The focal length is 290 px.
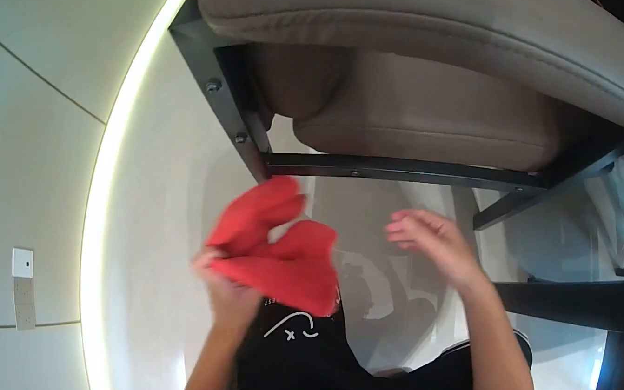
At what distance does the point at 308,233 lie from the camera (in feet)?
1.339

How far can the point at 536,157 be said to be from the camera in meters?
0.303

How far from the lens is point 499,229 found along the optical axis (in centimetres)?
70.0

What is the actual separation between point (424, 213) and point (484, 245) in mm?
490

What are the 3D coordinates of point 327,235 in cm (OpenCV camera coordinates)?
(2.3, 6.1, 42.5)

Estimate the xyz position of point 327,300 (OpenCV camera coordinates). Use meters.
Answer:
(0.018, 0.126, 0.324)

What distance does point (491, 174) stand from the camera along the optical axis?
36.9cm

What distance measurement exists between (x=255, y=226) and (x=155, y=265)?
0.636 meters

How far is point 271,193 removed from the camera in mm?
390

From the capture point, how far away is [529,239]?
0.675 m

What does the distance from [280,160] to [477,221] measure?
2.035 ft

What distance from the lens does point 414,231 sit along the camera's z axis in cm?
34.6

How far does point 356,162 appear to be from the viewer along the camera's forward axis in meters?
0.384

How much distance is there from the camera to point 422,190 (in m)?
0.784

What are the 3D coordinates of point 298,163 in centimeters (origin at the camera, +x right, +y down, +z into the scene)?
(-1.8, -4.4, 39.0)

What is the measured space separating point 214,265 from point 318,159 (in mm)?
195

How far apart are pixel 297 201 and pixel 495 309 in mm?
313
